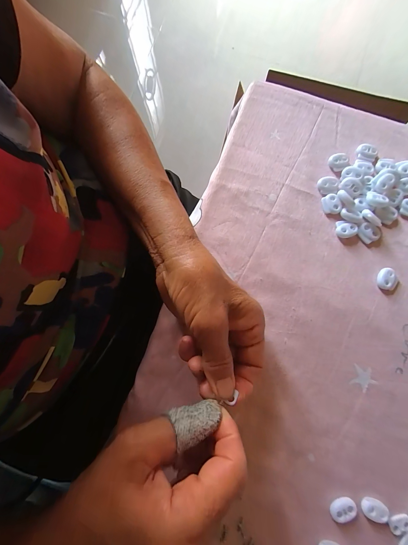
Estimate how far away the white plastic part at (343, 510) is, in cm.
20.6
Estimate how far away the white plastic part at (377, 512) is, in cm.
20.6
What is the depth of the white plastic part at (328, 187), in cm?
25.8
